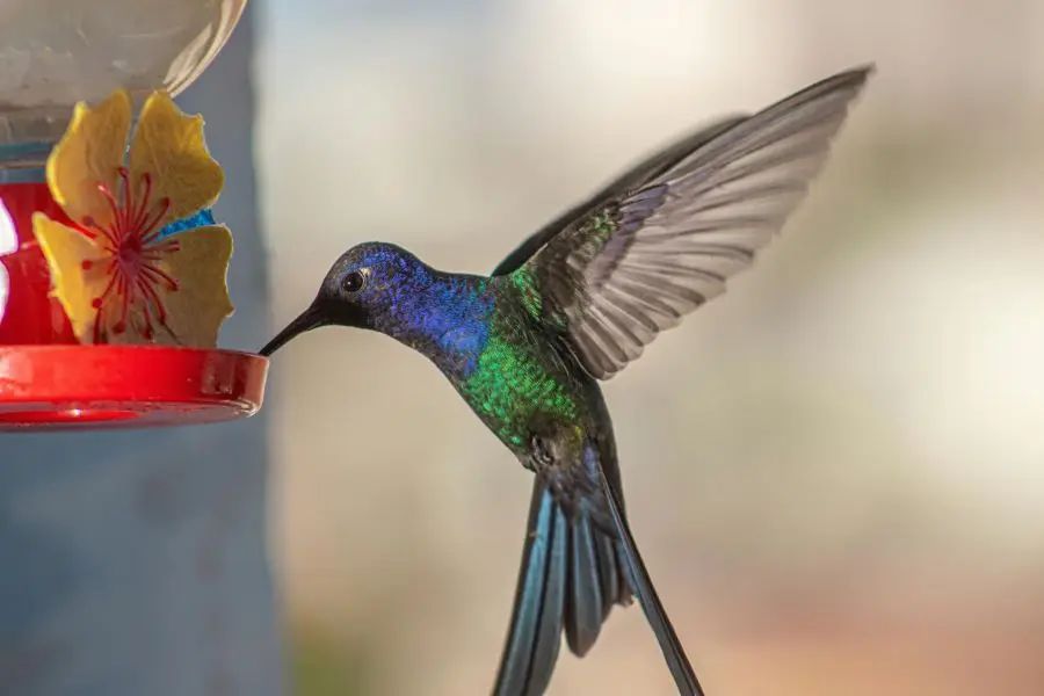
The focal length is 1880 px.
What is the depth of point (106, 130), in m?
0.357
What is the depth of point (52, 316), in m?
0.362
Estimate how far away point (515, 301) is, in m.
0.427
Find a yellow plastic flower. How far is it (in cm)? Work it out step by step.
Position in the image: (132, 223)
Edge pixels: (116, 93), (153, 343)
Apparent size = sqrt((153 - 116)^2 + (343 - 93)^2) = 253 px
True size ≈ 5.0 cm
Distance from the camera = focal length * true size / apparent size = 1880 * 5.0 / 253 = 37.2 cm
